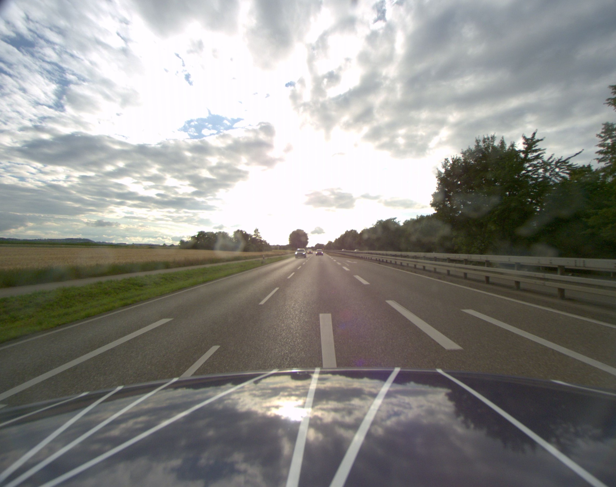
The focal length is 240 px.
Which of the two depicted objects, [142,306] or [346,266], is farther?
[346,266]

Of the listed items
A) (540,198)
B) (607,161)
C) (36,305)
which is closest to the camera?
(36,305)

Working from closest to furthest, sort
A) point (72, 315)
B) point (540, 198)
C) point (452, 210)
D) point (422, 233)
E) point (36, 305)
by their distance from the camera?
point (72, 315)
point (36, 305)
point (540, 198)
point (452, 210)
point (422, 233)

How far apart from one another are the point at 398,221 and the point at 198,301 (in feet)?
220

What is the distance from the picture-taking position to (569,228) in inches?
775

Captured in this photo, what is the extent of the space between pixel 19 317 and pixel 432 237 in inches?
2692

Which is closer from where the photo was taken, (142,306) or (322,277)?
(142,306)

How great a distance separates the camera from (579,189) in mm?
18499

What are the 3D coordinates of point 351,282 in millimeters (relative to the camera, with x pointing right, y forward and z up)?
(2105, 11091, -1873)

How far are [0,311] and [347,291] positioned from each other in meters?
11.1

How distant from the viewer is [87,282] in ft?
45.6

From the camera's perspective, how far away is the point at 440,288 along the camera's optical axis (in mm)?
8895

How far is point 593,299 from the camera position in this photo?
4643 mm

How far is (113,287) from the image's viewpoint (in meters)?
12.1

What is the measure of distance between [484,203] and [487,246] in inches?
189

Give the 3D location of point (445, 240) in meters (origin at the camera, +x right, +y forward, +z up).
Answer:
(31.79, 52.84, 0.54)

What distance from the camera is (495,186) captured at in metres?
21.8

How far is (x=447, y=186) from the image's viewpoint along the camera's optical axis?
25.8m

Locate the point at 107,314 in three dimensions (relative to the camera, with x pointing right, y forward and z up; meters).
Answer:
(-5.49, 6.71, -1.96)

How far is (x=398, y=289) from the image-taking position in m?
8.91

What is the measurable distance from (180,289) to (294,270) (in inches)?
345

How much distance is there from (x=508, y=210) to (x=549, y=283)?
1739 cm

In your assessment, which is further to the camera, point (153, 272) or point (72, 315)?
point (153, 272)
